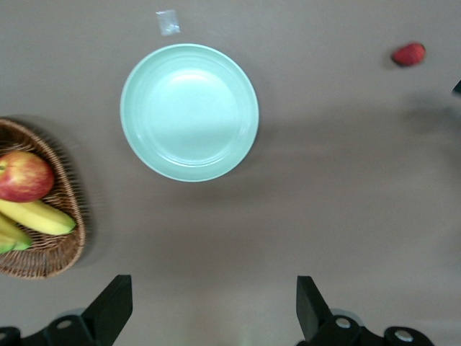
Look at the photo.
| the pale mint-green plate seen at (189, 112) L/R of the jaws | Left. |
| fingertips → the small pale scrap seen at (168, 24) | 36.0 centimetres. |
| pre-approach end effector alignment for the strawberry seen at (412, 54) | Right by 26.0 centimetres / up by 21.1 centimetres. |
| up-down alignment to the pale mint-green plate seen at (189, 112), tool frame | Up by 13.6 centimetres. |
